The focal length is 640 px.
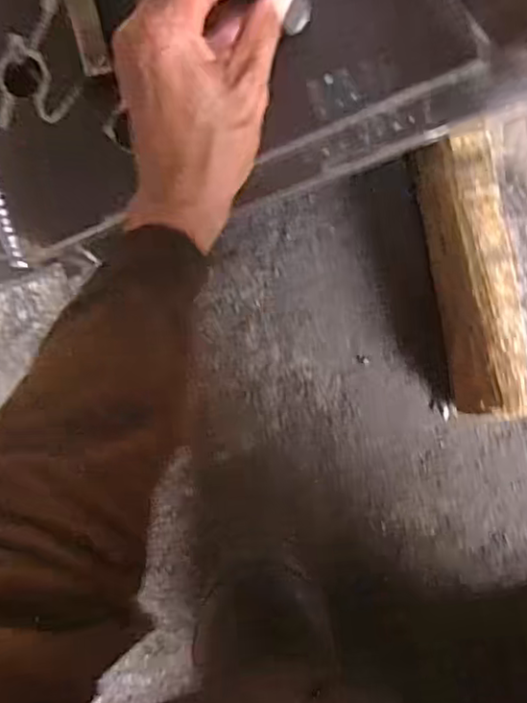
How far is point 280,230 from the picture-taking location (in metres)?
0.519

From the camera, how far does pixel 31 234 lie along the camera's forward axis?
0.424 m

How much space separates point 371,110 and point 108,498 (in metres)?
0.287

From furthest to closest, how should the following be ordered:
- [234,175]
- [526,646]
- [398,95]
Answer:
[526,646]
[398,95]
[234,175]

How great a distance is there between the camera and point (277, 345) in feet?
1.691

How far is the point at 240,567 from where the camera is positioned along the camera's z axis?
507mm

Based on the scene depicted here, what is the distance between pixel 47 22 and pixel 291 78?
0.499ft

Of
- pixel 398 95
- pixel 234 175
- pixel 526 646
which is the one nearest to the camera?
pixel 234 175

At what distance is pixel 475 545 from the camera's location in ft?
1.635

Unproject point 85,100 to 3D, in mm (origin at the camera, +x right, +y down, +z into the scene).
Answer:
(-109, -153, 423)

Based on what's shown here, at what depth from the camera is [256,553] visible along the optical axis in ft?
1.664

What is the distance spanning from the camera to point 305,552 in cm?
50.3

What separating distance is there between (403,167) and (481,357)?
0.160m

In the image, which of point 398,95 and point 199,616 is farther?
point 199,616

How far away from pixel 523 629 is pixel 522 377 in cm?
21.1

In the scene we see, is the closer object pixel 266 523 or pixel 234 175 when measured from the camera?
pixel 234 175

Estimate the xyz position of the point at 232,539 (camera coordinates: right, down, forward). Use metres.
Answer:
(-0.025, 0.155, 0.510)

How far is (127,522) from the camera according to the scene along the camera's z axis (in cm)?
28.1

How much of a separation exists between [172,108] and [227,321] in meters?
0.205

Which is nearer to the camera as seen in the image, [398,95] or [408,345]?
[398,95]

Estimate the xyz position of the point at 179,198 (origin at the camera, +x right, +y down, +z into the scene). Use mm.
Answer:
(-43, -78, 348)

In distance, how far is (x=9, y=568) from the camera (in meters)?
0.240

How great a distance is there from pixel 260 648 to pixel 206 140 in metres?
0.380
